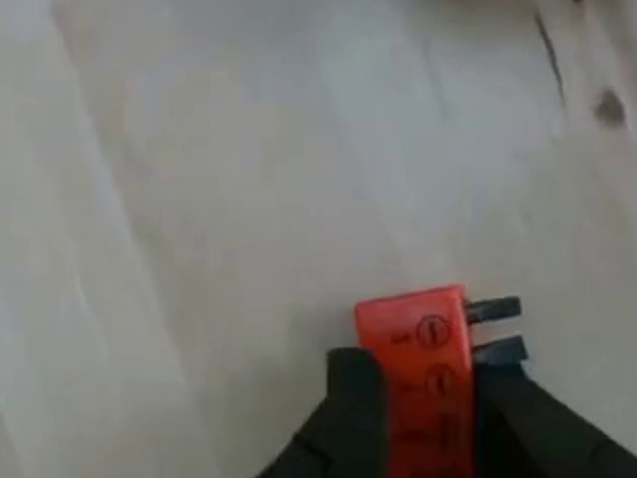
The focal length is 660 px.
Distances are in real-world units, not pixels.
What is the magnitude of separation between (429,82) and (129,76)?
4.4cm

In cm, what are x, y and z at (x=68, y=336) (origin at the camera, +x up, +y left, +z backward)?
(-1.5, 3.8, -10.4)

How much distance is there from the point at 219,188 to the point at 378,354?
33 millimetres

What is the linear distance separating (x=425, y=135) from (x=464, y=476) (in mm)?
45

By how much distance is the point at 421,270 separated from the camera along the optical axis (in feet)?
0.295

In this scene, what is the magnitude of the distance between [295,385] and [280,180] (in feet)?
0.094

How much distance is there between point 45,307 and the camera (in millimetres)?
105

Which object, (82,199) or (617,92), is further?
(82,199)

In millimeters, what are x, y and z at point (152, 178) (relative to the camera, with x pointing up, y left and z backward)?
(9, 24, -100)

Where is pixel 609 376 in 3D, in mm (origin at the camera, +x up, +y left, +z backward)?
(-18, -38, -84)

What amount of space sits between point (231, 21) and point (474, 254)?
0.047 m

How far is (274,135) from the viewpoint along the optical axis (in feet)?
0.312

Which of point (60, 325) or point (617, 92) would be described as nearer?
point (617, 92)

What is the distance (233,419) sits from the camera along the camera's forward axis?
0.093m

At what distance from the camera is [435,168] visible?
8.9 centimetres

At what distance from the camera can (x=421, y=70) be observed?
9.0 cm

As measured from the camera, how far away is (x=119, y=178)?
0.101m

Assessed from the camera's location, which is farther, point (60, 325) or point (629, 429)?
point (60, 325)

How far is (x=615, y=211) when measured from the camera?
0.083 metres

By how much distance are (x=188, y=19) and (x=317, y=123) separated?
0.024 meters

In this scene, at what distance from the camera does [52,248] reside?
0.343 ft
